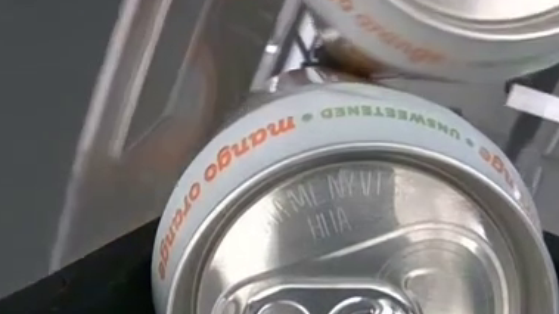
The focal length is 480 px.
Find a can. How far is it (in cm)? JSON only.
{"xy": [357, 292], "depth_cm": 7.0}
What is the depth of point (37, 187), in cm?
21.6
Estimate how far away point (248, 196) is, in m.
0.07
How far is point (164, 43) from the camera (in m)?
0.20
